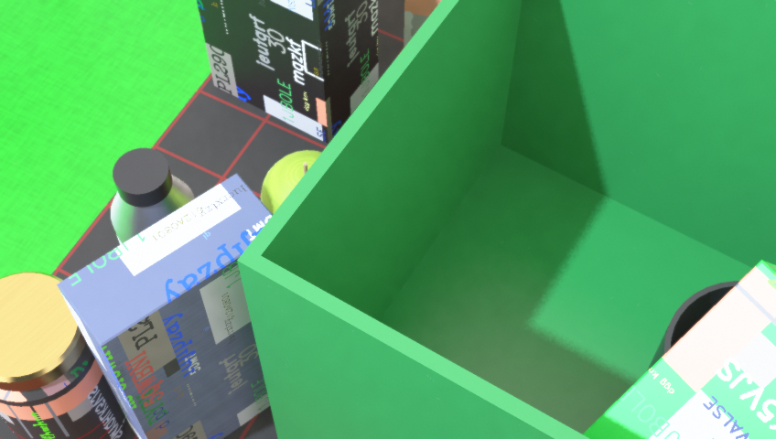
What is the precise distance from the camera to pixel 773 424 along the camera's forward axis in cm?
47.6

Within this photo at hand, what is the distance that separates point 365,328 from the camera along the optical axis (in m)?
0.46

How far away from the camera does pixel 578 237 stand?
0.73 metres

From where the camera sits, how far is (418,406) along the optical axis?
0.49 meters

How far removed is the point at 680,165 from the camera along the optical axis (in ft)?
2.24

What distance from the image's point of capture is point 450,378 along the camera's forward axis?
1.467ft

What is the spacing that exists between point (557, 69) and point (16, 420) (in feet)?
1.19

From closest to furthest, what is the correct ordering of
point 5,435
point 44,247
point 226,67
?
point 5,435 < point 226,67 < point 44,247

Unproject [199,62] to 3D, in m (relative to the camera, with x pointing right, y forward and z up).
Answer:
(-0.292, 1.774, 0.244)

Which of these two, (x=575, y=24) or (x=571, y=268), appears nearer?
(x=575, y=24)

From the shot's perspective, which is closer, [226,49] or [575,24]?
[575,24]

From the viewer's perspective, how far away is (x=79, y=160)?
167.8 cm

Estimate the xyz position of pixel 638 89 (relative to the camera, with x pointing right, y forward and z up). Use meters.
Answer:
(0.143, 0.652, 0.074)

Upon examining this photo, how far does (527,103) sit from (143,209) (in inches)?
9.91

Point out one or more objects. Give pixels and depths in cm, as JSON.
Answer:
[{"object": "box", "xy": [177, 318], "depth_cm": 52.9}]

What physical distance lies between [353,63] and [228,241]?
9.87 inches

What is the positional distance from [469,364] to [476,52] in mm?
190

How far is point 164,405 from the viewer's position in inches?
22.97
